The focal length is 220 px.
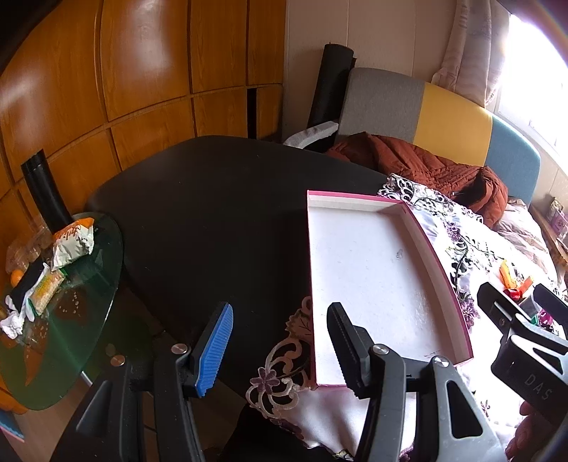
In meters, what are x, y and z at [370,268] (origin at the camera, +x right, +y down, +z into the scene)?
(0.123, 0.027, 0.276)

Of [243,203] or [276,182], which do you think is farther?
[276,182]

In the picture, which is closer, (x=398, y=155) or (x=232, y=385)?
(x=232, y=385)

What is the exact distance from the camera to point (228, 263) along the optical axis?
286 millimetres

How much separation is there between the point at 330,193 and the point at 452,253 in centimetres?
25.9

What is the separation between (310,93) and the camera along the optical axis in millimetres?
1157

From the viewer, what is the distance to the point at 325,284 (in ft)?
0.848

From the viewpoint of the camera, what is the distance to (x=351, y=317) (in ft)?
0.738

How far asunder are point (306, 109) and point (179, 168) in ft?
3.665

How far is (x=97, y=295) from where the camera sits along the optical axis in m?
0.243

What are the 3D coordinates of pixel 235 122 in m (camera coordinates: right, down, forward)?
(-0.233, -0.669, 1.008)

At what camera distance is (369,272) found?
27.1 centimetres

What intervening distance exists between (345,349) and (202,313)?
0.195m

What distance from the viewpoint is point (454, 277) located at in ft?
0.894

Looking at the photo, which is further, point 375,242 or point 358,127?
point 358,127

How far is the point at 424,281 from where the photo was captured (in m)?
0.256

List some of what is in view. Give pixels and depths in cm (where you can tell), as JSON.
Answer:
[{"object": "green glass side table", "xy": [71, 338]}, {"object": "black table", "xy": [213, 220], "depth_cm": 35.1}]

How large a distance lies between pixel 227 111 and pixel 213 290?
1.008m
